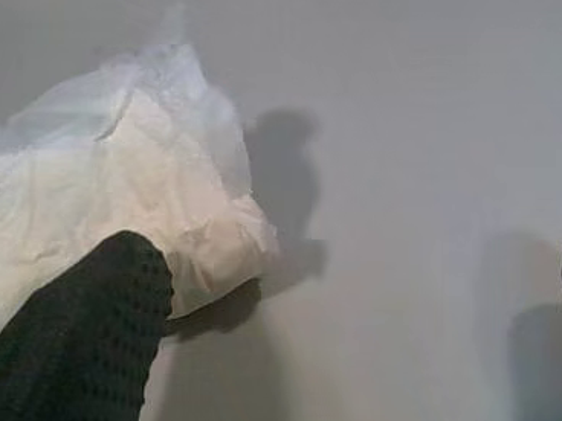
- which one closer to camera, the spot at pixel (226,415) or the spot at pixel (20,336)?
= spot at pixel (20,336)
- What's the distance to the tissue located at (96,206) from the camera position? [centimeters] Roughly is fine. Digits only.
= 11
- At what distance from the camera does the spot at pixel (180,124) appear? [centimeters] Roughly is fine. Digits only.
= 12
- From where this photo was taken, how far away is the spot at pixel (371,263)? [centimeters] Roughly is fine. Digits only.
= 13
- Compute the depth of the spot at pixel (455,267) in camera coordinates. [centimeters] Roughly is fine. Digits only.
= 12
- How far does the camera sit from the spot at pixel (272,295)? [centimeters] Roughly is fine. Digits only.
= 13
